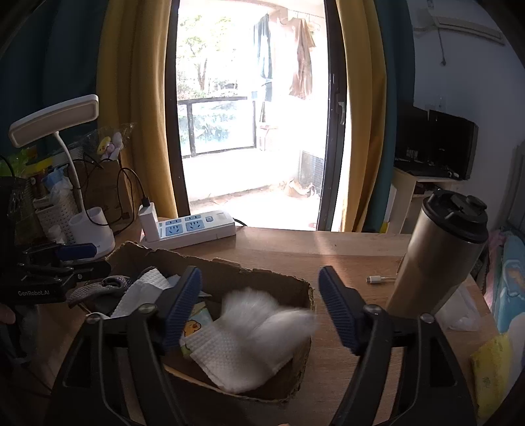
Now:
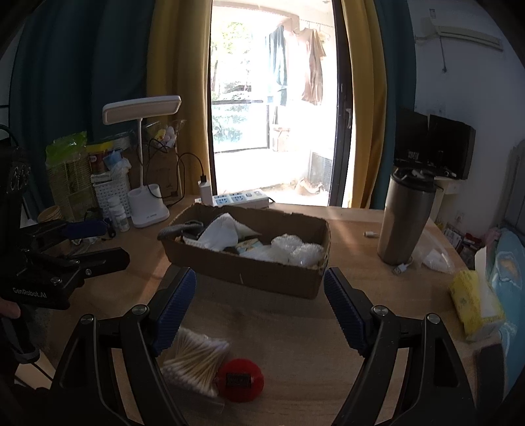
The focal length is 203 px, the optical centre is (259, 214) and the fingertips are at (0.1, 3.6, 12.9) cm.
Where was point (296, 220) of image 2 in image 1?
[261, 277]
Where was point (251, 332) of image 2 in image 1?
out of view
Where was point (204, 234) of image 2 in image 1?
[120, 305]
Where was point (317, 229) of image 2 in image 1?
[296, 293]
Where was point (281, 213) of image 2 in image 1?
[236, 268]
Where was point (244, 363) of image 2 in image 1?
out of view
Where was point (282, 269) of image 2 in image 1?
[226, 397]
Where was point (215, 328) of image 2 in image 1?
out of view
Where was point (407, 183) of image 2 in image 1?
[449, 226]
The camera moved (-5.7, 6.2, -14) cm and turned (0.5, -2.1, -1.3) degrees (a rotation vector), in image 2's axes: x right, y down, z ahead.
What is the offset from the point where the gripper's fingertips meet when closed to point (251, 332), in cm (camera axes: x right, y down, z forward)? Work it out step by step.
Same point in image 1: out of view, so can't triangulate
Estimated depth ≈ 22.4 cm
Right of the camera ≈ -1.0 cm
Down from the camera ≈ 14.9 cm
From the fingertips = (right, down, depth) - fingertips = (-1.0, 14.9, 22.4) - (0.1, 3.6, 12.9) = (-1.1, 11.3, 9.5) cm
Between the fingers? no
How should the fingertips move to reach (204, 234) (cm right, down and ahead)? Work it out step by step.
Same point in image 1: (120, 305)
Lens distortion: too large to triangulate
Estimated depth ≈ 30.4 cm
Right of the camera ≈ -8.4 cm
Down from the camera ≈ 3.1 cm
From the fingertips = (right, down, depth) - fingertips = (-8.4, 3.1, 30.4) - (0.1, 3.6, 12.9) = (-8.5, -0.5, 17.5) cm
Between the fingers? no
